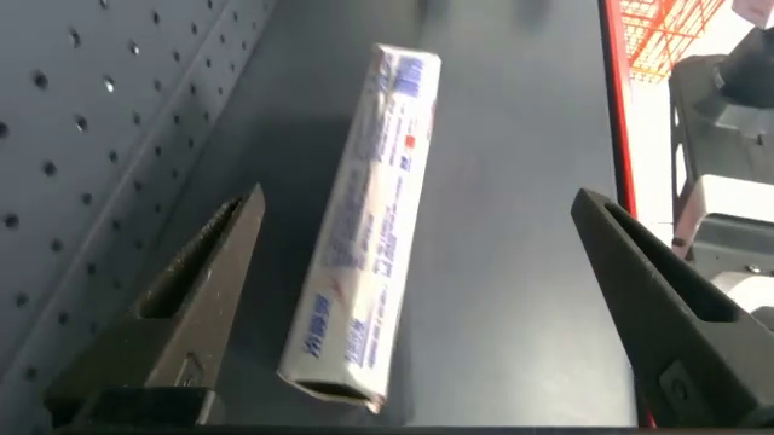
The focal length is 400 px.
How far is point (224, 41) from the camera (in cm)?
27.1
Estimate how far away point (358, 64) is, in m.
0.31
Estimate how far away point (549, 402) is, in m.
0.20
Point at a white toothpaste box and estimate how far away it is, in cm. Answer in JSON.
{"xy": [336, 355], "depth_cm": 15.4}
